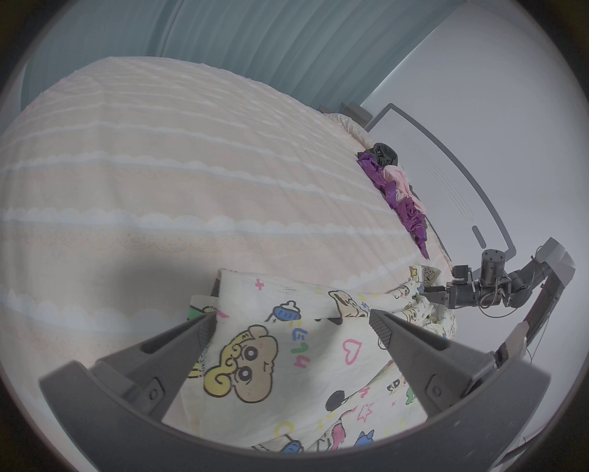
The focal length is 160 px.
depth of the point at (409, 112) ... 907 millimeters
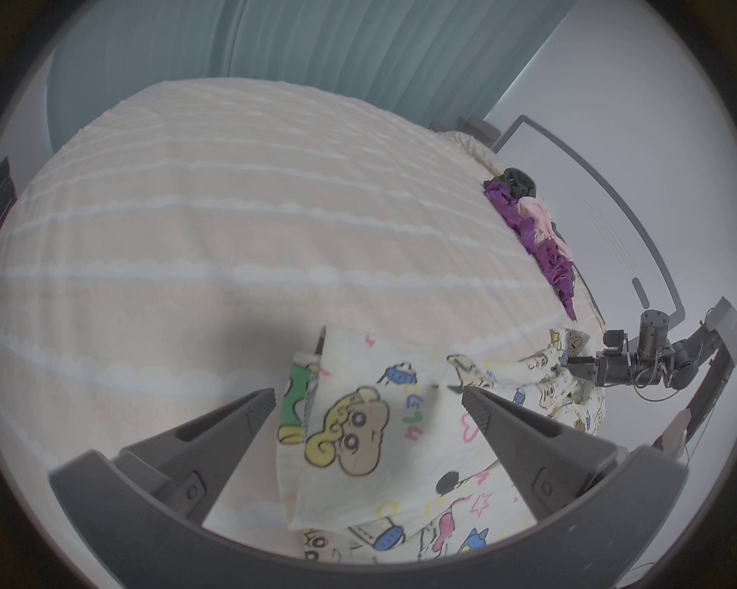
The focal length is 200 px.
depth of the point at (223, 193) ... 155 millimeters
